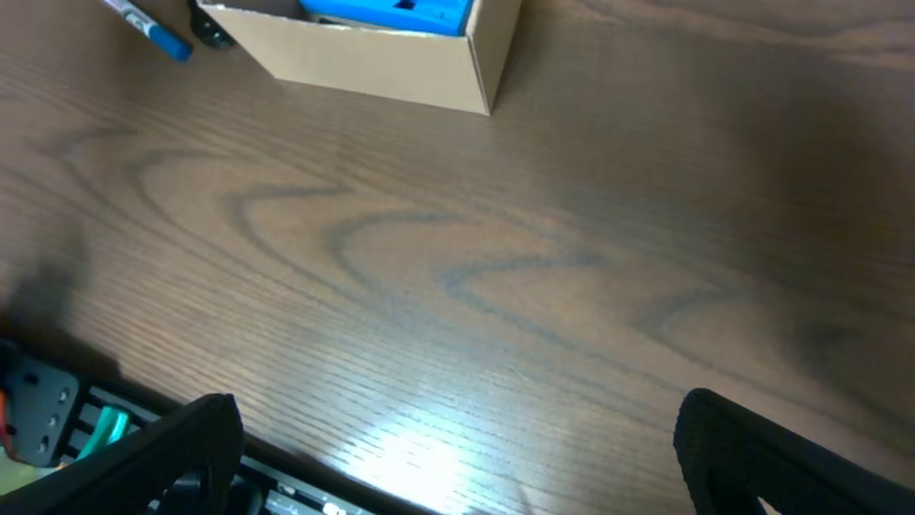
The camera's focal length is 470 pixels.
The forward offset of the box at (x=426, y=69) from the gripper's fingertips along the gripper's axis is 10.1 in.
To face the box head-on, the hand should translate 0.8 in to the left and 2.2 in up.
